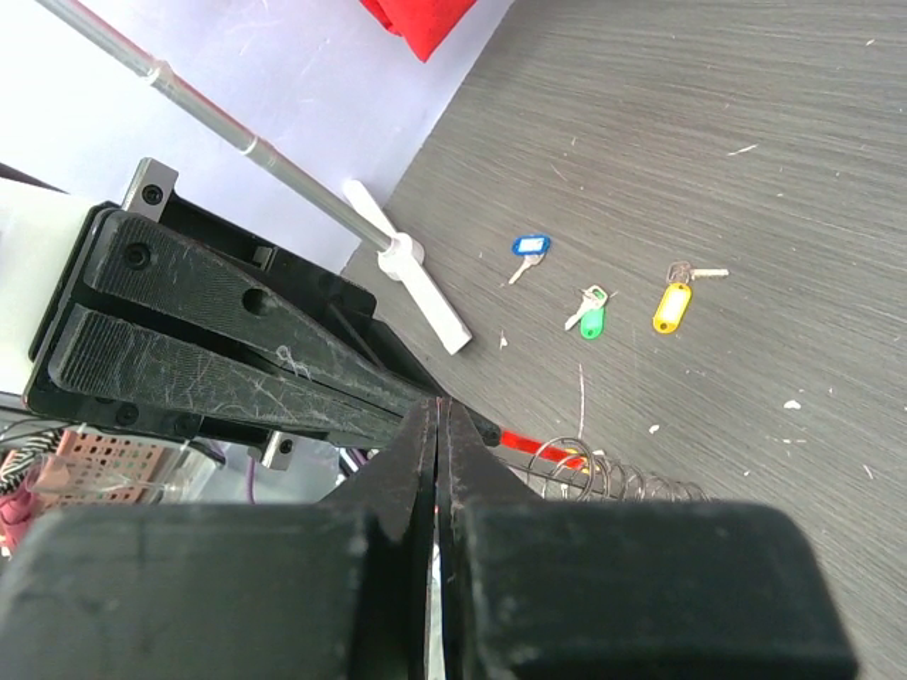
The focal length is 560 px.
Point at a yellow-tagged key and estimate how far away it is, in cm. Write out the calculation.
Position in the image: (675, 301)
Opposite edges: (661, 332), (683, 284)
Size in the image = sqrt((683 - 661)^2 + (332 - 284)^2) = 53 px
True size ≈ 4.7 cm
Distance = focal length * true size / size in the image = 560 * 4.7 / 53 = 49.7 cm
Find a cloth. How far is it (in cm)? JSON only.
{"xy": [423, 21], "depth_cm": 59.6}
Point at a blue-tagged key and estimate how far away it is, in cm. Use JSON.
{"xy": [533, 247], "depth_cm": 61.5}
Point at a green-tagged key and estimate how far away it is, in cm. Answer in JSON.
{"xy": [593, 319], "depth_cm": 54.8}
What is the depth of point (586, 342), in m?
0.548
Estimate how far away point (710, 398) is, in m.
0.461
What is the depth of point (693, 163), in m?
0.534
